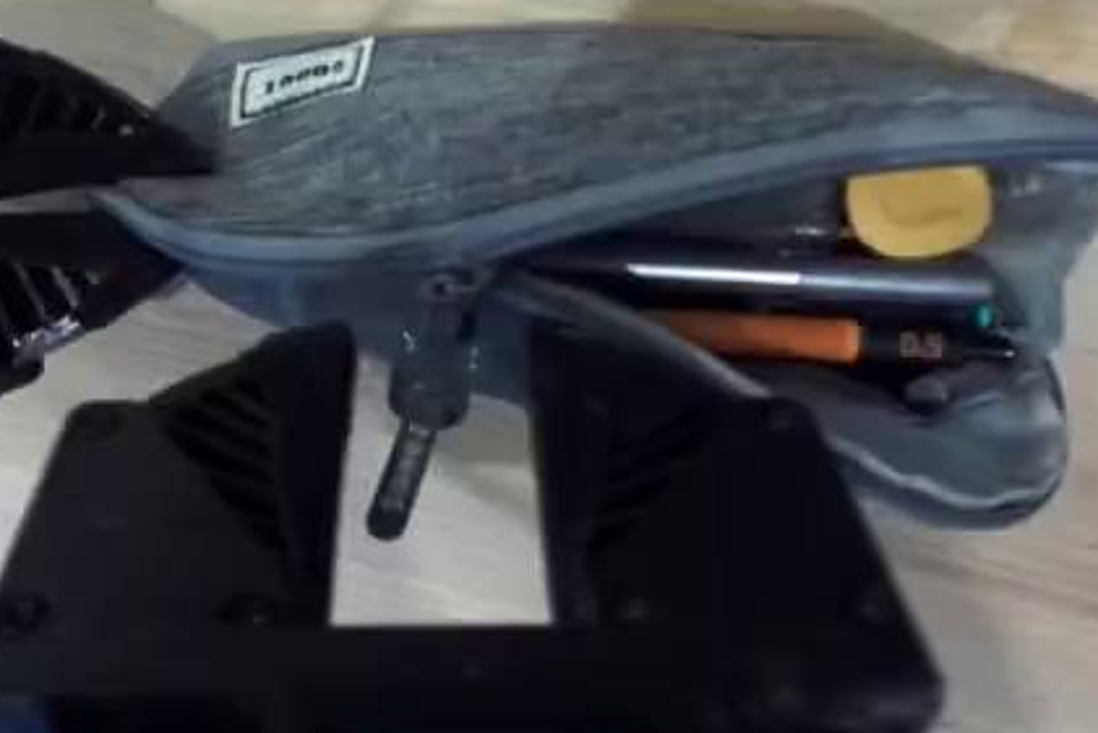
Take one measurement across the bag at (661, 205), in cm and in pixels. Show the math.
True span ~ 22.0 cm
Edge pixels: (192, 71), (1062, 321)
Span in pixels = sqrt((1062 - 192)**2 + (321 - 71)**2) = 905 px
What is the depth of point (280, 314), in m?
0.23
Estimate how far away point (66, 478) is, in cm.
13.5
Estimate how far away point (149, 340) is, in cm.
30.4
